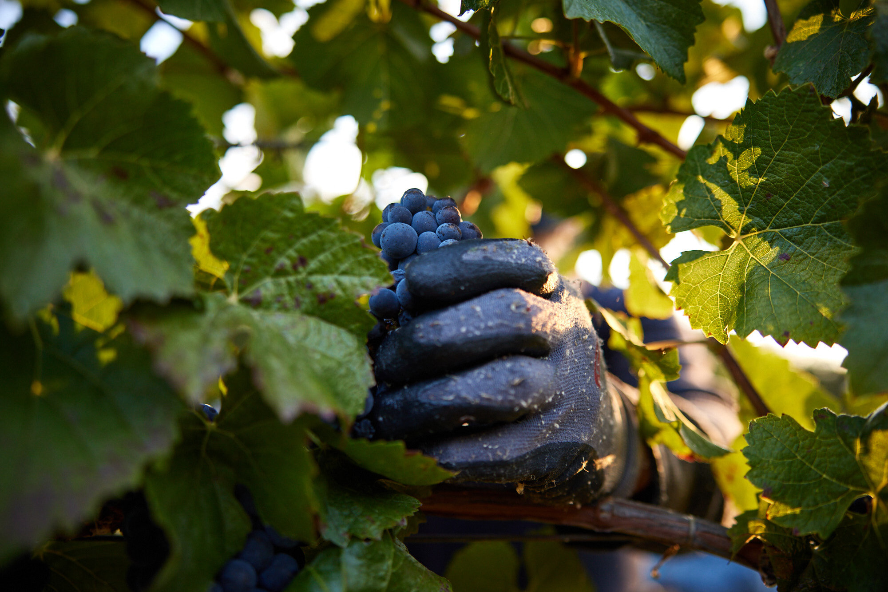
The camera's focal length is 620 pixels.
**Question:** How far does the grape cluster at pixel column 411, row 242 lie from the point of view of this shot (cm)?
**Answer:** 26.6 centimeters or so.

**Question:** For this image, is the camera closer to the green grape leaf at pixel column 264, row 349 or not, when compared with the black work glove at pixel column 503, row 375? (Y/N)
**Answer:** Y

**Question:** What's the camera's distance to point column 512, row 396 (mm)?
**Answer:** Its depth is about 233 millimeters.

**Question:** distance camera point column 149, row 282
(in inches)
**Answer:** 7.1 inches or so.

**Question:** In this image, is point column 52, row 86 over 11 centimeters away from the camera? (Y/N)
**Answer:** Y

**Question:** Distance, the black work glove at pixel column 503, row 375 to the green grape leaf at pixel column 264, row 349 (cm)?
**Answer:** Somewhere around 8.8 centimeters.

